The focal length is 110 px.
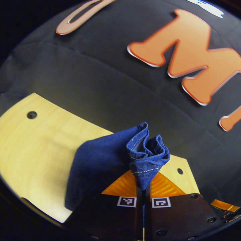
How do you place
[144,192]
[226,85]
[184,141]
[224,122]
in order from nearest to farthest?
[144,192] → [226,85] → [224,122] → [184,141]

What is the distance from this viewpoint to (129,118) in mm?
435

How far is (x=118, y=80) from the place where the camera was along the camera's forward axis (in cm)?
33.2

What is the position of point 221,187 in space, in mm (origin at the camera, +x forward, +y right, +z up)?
(365, 717, -595)

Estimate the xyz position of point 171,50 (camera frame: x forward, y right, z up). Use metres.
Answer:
(0.214, 0.126, 0.228)

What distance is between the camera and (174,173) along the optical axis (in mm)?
459

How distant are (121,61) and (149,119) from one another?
0.27 meters

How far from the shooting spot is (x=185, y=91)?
289 millimetres

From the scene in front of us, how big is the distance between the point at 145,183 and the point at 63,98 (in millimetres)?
505

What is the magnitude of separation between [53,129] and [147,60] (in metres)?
0.46

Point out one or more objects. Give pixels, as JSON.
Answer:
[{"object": "wooden table", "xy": [30, 150]}]

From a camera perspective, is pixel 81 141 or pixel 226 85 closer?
pixel 226 85

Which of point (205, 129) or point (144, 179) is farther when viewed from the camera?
point (205, 129)

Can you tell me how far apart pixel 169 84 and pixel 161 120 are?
172 millimetres

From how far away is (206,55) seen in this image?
175 millimetres

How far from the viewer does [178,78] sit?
0.27 metres

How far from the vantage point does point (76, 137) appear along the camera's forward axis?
1.426 ft

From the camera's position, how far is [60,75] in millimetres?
364
